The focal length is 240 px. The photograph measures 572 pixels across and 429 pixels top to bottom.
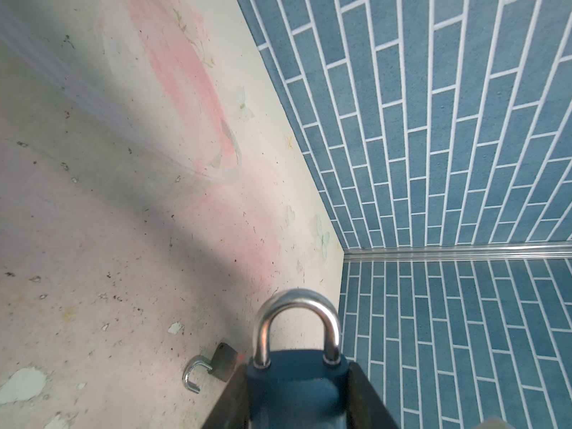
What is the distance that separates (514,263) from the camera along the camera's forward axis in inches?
25.23

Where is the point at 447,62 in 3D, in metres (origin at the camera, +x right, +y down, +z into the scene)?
(0.258, -0.224, 0.390)

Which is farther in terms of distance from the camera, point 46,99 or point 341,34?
point 341,34

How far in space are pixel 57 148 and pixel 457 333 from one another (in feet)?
2.688

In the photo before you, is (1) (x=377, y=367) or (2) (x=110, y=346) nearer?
(2) (x=110, y=346)

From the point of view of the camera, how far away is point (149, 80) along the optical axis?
0.236 metres

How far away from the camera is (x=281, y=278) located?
1.362 feet

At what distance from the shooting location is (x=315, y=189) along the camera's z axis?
1.992 feet

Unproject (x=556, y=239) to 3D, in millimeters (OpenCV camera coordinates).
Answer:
(713, 60, 599)

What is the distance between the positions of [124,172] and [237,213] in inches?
5.66

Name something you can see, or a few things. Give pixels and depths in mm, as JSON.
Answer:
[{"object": "small grey padlock", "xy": [223, 362], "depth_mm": 261}, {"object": "blue padlock", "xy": [296, 386], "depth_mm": 75}]

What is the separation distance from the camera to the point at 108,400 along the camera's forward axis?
17.3 centimetres

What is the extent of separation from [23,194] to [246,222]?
0.220 meters

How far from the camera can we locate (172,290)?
23.0 cm

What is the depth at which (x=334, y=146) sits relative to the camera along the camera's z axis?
556 millimetres

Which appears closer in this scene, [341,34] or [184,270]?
[184,270]

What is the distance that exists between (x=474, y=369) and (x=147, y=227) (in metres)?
0.752

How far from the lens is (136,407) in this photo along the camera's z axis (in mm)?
188
